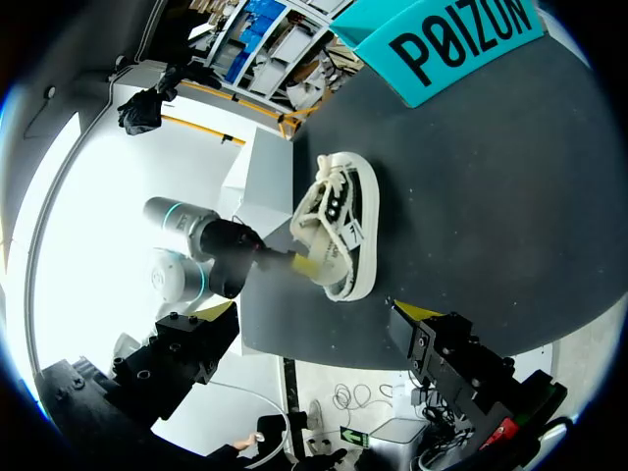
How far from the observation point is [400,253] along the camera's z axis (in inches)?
10.81

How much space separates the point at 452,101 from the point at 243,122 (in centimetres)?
226.0

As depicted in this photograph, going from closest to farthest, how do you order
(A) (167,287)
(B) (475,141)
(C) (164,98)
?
(B) (475,141) < (A) (167,287) < (C) (164,98)

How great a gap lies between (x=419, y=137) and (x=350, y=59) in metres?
1.62

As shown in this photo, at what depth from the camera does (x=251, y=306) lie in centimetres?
65.4

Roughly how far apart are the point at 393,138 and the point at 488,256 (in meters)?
0.25

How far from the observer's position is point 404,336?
0.267 ft

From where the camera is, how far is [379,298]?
0.28 meters

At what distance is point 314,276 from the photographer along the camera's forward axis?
0.926ft

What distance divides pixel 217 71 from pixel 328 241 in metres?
2.65

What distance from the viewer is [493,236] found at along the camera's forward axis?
6.77 inches

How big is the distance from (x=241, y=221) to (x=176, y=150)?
159.3cm

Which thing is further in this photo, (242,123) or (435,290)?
(242,123)

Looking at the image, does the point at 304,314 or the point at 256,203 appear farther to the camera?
the point at 256,203

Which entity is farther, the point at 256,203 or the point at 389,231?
the point at 256,203

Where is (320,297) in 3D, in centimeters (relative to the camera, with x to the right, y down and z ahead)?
(0.9, 12.6, 39.0)

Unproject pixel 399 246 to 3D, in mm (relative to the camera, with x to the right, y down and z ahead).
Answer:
(120, 19, 278)

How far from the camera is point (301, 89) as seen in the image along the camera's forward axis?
2.04 m

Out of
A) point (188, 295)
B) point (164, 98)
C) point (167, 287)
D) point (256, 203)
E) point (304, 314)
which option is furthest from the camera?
point (164, 98)

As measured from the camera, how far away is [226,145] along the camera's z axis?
1771mm

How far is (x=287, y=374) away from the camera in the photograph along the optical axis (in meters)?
1.49

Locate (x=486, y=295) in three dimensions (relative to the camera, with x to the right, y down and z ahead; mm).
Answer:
(190, 70, 165)

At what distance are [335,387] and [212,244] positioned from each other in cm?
142.6
